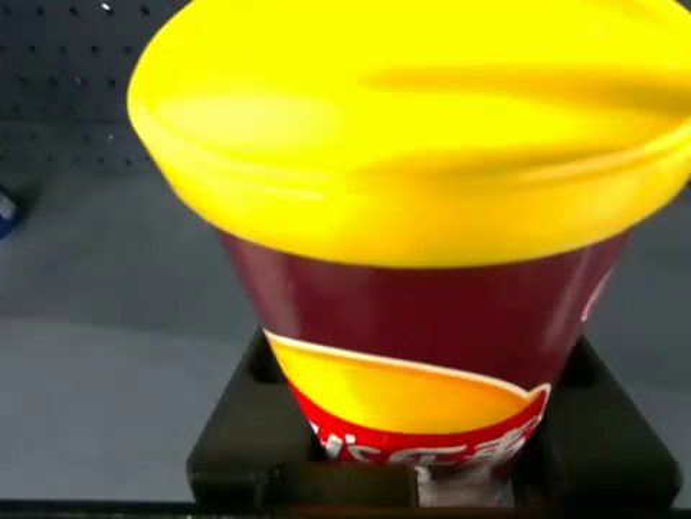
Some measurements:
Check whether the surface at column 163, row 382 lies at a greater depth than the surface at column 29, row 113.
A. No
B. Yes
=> A. No
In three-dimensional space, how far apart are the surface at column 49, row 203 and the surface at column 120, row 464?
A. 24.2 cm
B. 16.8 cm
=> A. 24.2 cm
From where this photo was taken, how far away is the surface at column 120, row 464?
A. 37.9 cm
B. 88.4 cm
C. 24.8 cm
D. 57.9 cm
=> C. 24.8 cm
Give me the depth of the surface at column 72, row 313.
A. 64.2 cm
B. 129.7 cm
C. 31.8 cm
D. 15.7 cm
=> C. 31.8 cm
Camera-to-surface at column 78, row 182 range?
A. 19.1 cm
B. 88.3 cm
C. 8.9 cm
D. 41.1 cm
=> D. 41.1 cm
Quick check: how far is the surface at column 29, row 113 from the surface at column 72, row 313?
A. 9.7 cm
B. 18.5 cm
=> B. 18.5 cm
